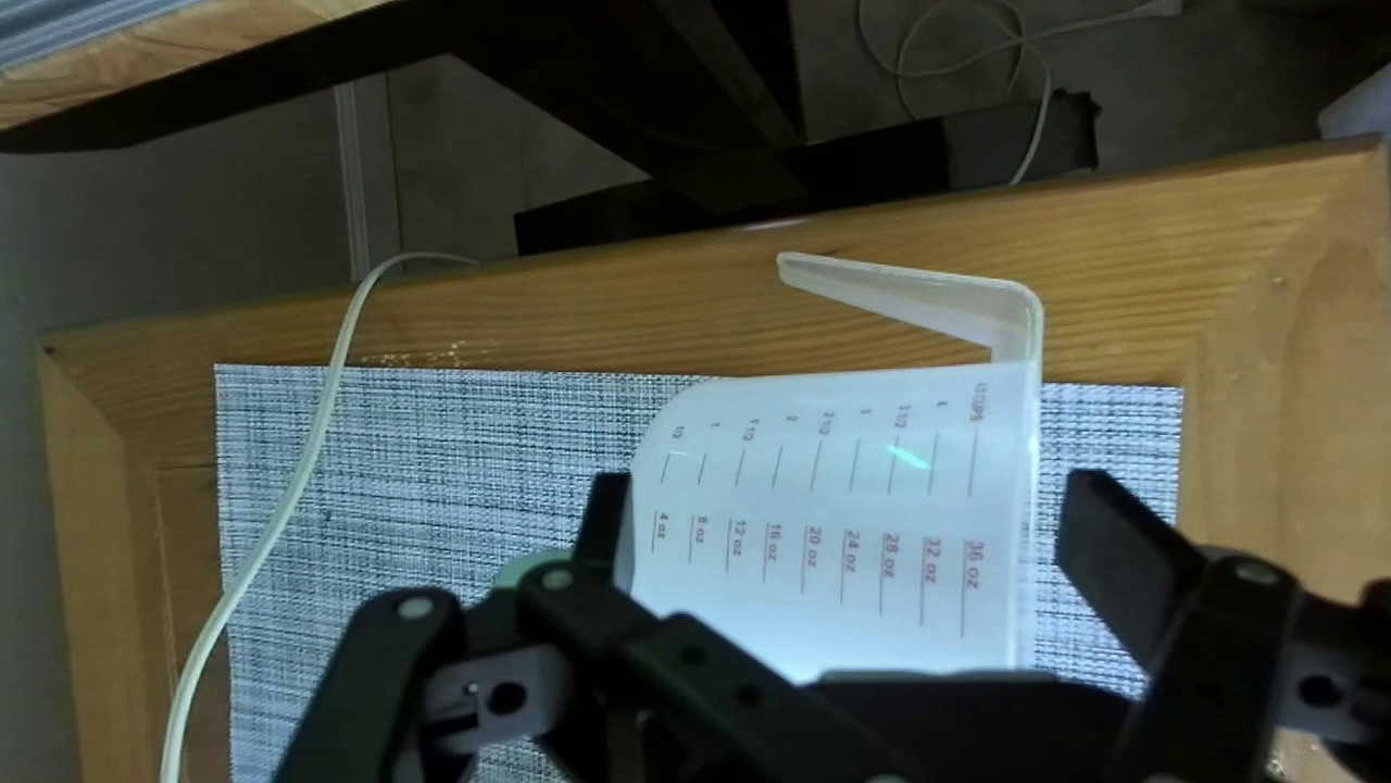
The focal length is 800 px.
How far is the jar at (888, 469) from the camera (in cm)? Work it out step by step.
True span ≈ 11.7 cm
Edges: (632, 463), (1038, 473)
Span in the image = √((1038 − 632)² + (473 − 463)²) = 406 px
Distance = focal length × true span ÷ span in the image = 800 × 11.7 ÷ 406 = 23.1 cm
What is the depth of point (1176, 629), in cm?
9.7
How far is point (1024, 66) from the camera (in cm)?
89.3
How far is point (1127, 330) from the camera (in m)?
0.293
